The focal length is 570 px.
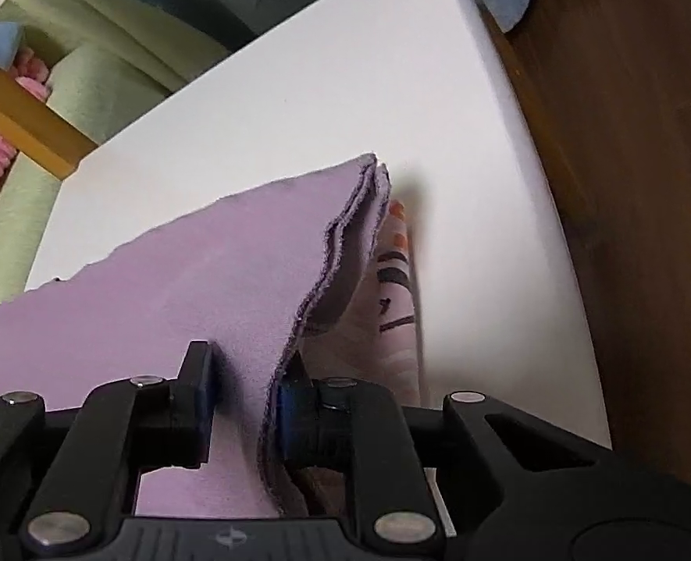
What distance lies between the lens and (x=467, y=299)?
19.8 cm

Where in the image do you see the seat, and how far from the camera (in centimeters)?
(395,70), 27.2 centimeters

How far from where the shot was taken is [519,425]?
8.7 centimetres

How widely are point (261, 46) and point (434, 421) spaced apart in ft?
1.060

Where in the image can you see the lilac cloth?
[207, 258]

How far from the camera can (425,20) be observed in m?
0.274

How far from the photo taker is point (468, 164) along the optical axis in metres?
0.223

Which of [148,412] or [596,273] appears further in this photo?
[596,273]

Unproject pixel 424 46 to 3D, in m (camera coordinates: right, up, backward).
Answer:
(0.042, 0.112, -0.267)

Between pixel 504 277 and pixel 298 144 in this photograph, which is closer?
pixel 504 277

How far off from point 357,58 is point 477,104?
0.089 metres

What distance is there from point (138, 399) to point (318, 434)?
3.1cm

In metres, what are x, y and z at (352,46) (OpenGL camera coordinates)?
(0.007, 0.126, -0.301)

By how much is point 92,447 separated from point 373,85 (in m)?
0.242

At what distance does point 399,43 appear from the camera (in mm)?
279

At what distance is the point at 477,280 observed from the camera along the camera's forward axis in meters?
0.199

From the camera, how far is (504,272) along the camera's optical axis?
0.640ft

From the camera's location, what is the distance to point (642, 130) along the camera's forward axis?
2.040ft

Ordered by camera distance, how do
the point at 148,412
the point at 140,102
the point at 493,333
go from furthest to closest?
the point at 140,102
the point at 493,333
the point at 148,412
